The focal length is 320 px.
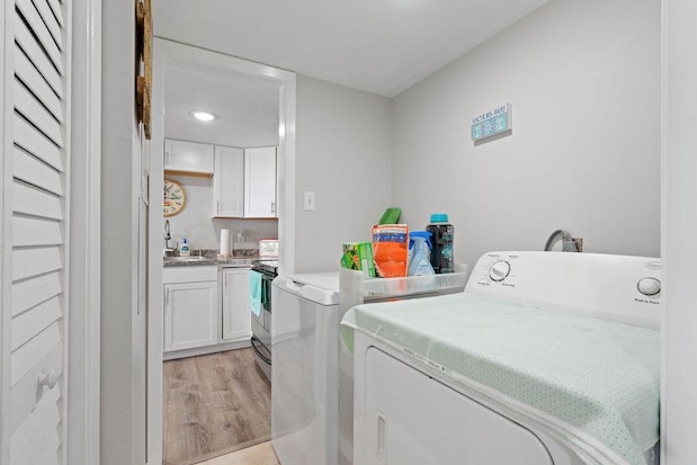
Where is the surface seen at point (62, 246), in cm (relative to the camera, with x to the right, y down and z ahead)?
(-56, 3, 63)

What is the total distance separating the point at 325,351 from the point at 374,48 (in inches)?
59.2

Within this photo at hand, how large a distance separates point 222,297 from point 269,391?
122 centimetres

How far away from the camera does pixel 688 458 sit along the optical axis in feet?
1.33

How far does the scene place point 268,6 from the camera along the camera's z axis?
4.52 ft

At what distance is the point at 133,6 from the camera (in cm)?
83

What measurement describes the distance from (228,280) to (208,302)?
0.28 meters

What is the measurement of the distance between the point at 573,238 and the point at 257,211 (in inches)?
132

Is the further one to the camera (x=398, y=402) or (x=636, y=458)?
(x=398, y=402)

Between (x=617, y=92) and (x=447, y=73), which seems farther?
(x=447, y=73)

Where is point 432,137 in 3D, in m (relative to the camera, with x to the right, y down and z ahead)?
(0.50, -0.56, 1.86)

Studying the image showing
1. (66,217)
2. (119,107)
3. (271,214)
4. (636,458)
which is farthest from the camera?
(271,214)

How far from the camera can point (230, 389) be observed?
8.31 ft

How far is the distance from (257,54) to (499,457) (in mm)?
1974

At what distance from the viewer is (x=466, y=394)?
2.01 feet

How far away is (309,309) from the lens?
1346mm

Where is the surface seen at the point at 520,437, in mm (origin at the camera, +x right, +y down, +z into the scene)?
(284, 337, 516)

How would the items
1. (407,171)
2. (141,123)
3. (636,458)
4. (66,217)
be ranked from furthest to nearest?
(407,171), (141,123), (66,217), (636,458)

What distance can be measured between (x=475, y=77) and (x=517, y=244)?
0.87 m

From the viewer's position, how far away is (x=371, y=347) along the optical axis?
35.7 inches

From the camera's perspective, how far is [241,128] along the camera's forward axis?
10.4 ft

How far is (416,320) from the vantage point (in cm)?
82
